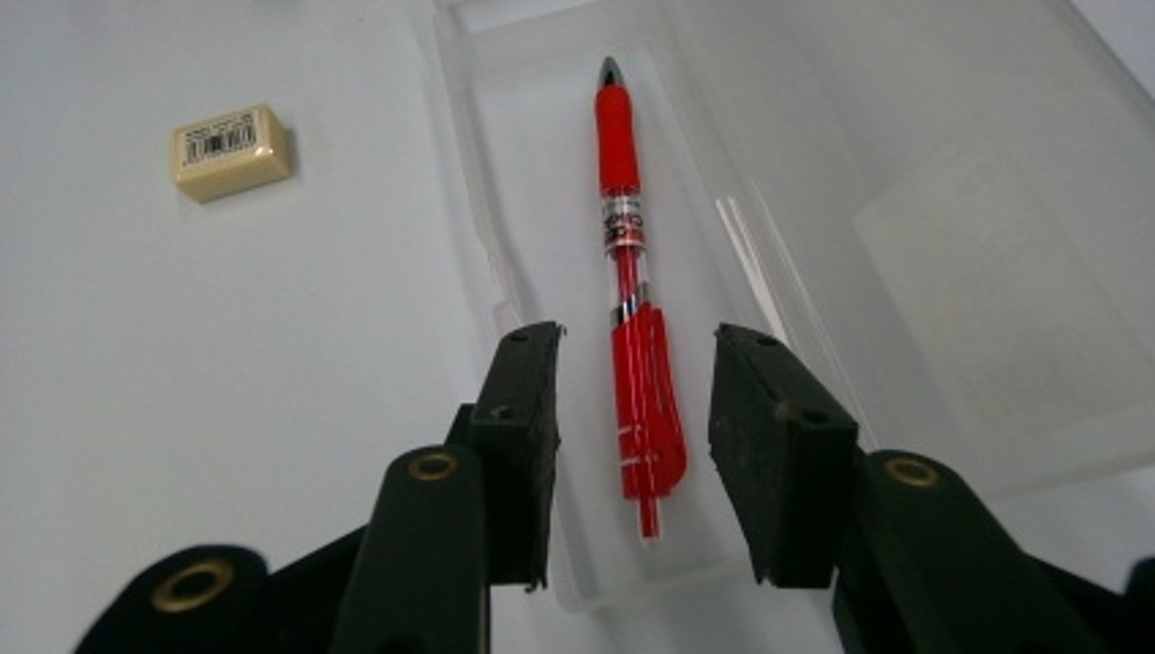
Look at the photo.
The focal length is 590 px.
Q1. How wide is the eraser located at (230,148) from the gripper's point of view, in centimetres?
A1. roughly 2.4 cm

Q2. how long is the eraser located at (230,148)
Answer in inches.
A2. roughly 1.4 in

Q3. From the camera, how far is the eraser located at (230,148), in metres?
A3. roughly 0.187 m

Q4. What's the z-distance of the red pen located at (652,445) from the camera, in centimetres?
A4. roughly 14.4 cm

